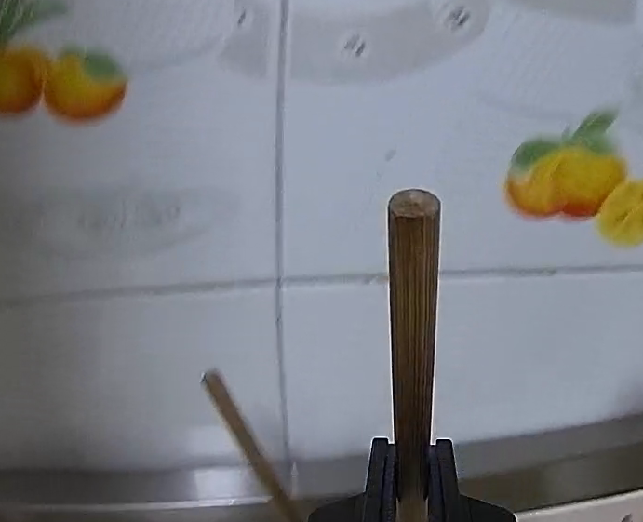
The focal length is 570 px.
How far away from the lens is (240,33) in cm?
20.5

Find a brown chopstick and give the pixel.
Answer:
(412,352)

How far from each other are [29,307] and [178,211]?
0.088m

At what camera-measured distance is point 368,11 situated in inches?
8.12

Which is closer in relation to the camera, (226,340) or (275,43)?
(275,43)

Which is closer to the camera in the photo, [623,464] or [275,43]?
[275,43]

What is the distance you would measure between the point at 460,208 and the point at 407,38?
80mm

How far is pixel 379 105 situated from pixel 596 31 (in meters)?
0.102

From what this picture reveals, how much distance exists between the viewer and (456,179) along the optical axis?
24.2 centimetres

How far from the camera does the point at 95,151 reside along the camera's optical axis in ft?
0.713

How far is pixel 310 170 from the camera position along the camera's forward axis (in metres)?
0.233

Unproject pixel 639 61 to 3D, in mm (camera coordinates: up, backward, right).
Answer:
(96, -223, 141)

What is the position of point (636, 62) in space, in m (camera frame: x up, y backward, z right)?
(0.095, -0.223, 0.140)

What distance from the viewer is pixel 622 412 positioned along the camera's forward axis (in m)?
0.326

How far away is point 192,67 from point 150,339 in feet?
0.406

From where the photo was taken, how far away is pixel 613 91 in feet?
0.752

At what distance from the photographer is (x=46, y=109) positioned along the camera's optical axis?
0.677 feet

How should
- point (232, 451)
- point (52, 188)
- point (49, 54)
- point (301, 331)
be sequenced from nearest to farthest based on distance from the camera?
point (49, 54), point (52, 188), point (301, 331), point (232, 451)
